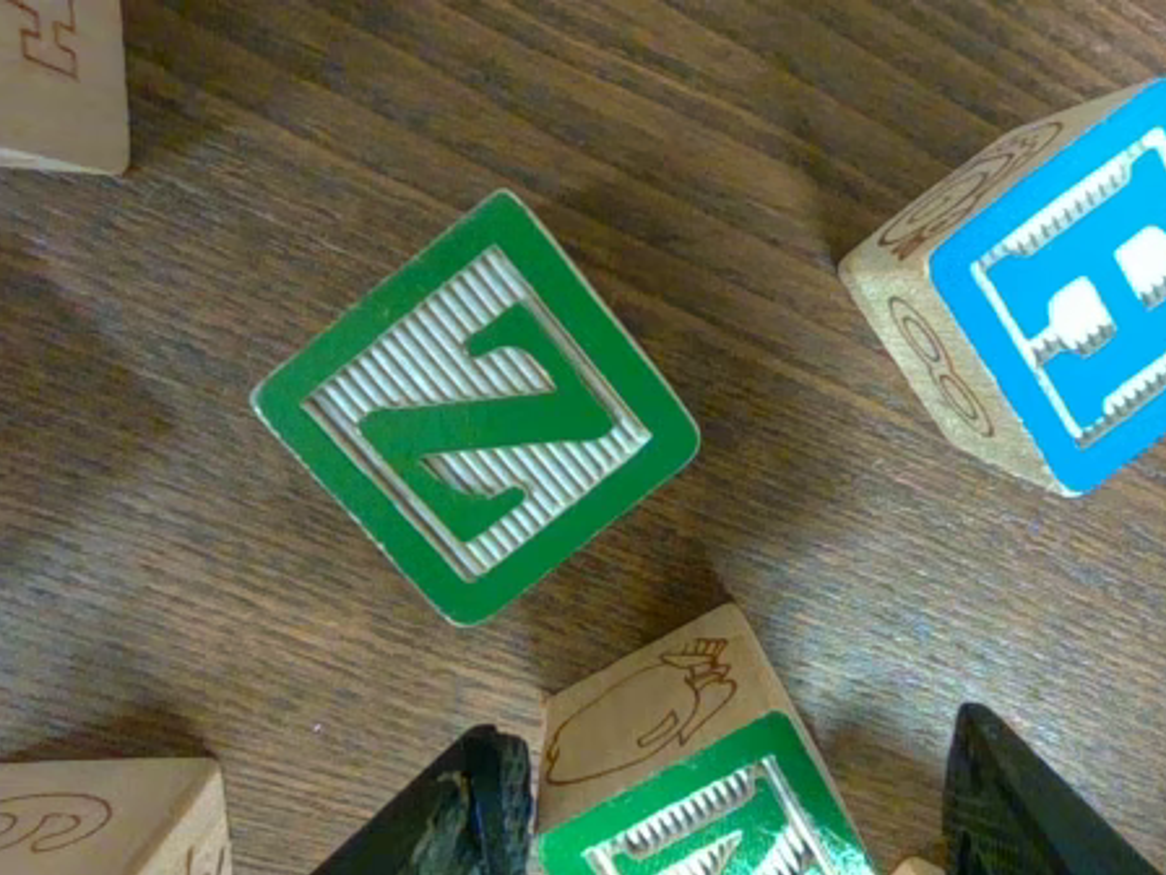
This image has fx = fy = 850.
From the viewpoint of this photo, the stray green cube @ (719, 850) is 8 centimeters away.
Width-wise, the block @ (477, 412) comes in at 3 centimeters.
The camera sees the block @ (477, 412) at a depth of 8 centimeters.
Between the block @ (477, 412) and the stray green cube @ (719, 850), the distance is 5 centimeters.
